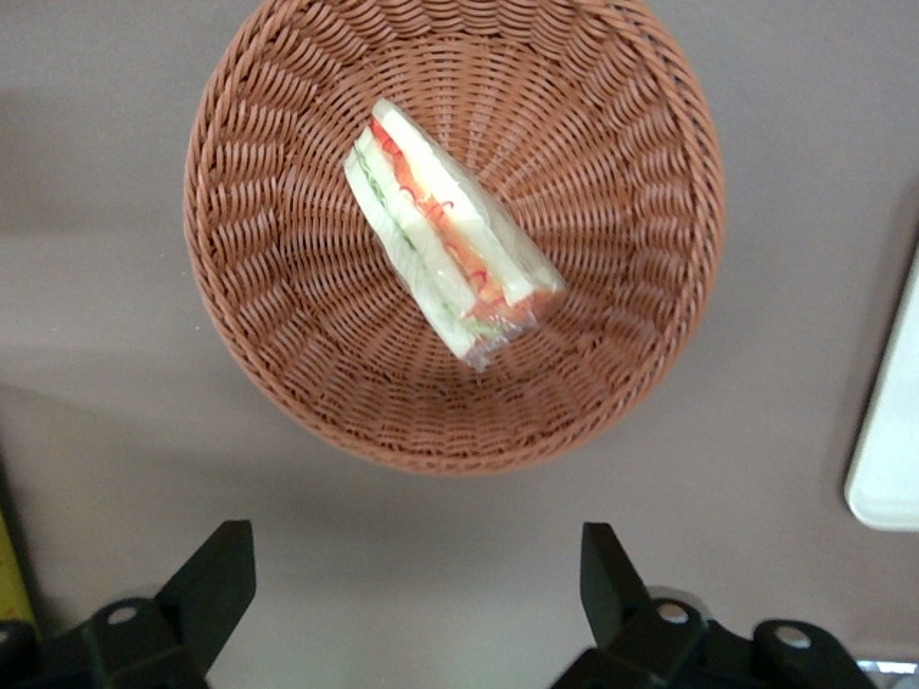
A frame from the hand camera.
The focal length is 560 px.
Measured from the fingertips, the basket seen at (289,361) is 0.22 m away.
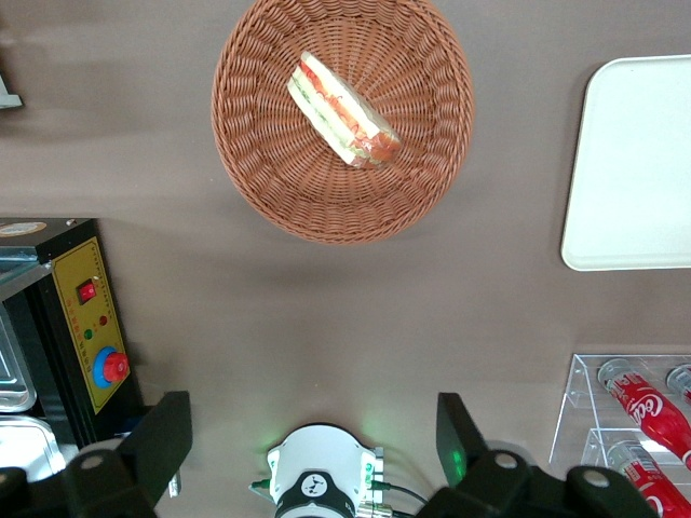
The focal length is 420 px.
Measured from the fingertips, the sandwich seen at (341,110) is 0.33 m away.
